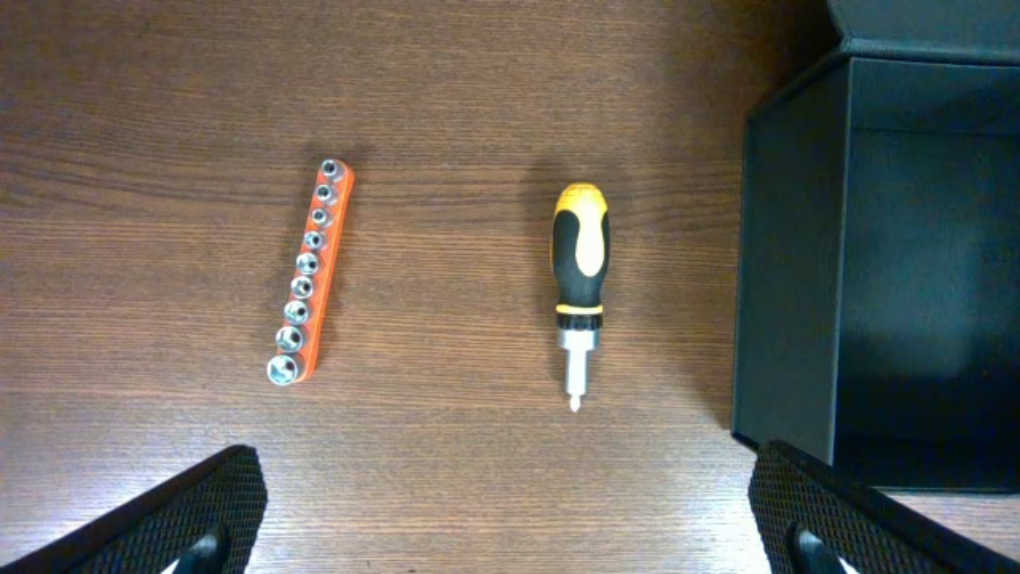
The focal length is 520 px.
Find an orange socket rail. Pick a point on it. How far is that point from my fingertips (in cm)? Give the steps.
Where the fingertips would meet: at (506, 471), depth ≈ 9.5 cm
Orange socket rail: at (292, 365), depth ≈ 26.9 cm
Forward = object depth - fingertip depth = 26.9 - 9.5 = 17.4 cm
Right of the fingertips ≈ -11.3 cm
Down from the fingertips ≈ 0.7 cm
Straight-line distance = sqrt(forward^2 + right^2 + down^2) = sqrt(17.4^2 + (-11.3)^2 + 0.7^2) = 20.8 cm
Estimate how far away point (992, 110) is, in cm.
25.8
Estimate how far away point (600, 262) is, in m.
0.260
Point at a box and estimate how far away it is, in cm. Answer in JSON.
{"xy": [877, 372], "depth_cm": 29.0}
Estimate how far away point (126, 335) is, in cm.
28.3
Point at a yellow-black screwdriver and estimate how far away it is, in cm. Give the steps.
Position in the image: (579, 254)
Opposite edges: (565, 385), (587, 184)
Span in pixels = sqrt((587 - 565)^2 + (385 - 184)^2) = 202 px
Real span ≈ 10.6 cm
Distance = focal length * real span / span in pixels = 520 * 10.6 / 202 = 27.3 cm
